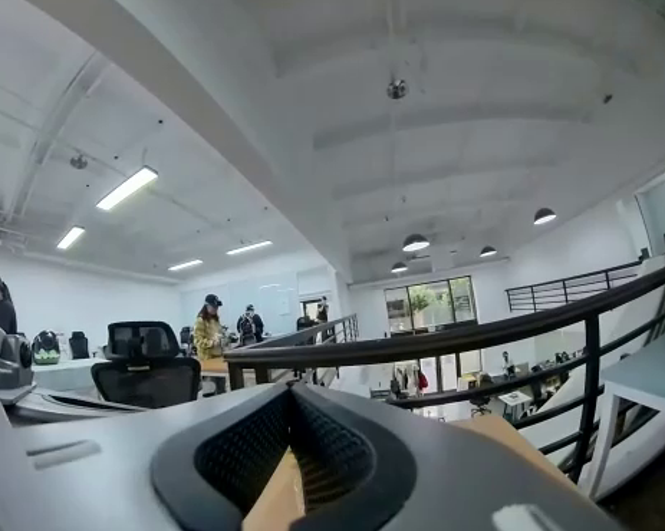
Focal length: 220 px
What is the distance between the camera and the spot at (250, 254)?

5.83 m.

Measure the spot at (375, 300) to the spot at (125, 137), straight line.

6.93 m.

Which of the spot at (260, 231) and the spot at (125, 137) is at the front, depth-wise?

The spot at (125, 137).

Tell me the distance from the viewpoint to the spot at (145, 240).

4.61 m.

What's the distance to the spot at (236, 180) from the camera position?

3.75 m.

